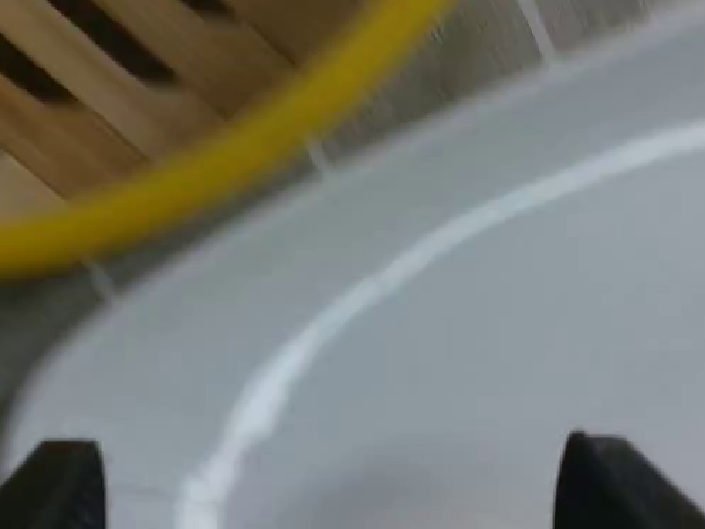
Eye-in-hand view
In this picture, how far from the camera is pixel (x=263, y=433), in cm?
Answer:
That's 24.7 cm.
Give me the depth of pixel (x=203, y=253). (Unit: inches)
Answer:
Pixel (x=203, y=253) sits about 8.8 in away.
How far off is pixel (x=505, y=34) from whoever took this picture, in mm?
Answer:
I'd say 243 mm.
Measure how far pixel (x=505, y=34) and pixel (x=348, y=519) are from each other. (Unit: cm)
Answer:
Close to 9.8 cm.
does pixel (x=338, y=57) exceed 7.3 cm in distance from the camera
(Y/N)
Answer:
Y
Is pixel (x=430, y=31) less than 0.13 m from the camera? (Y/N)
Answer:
N
